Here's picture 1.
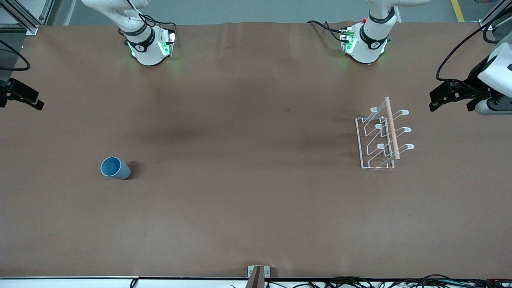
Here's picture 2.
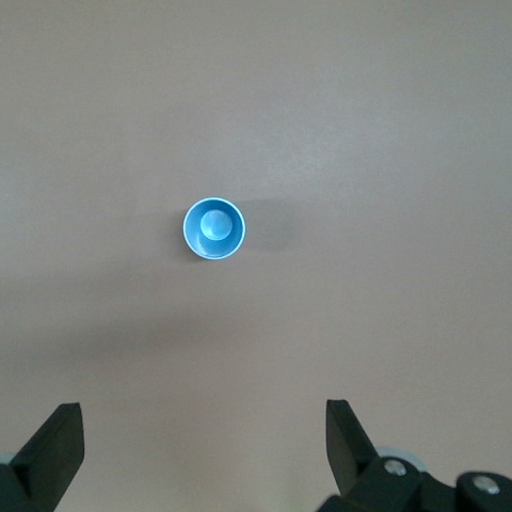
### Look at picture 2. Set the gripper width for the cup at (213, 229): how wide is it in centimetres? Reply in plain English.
Width-wise, the cup at (213, 229) comes in at 9.0 cm.

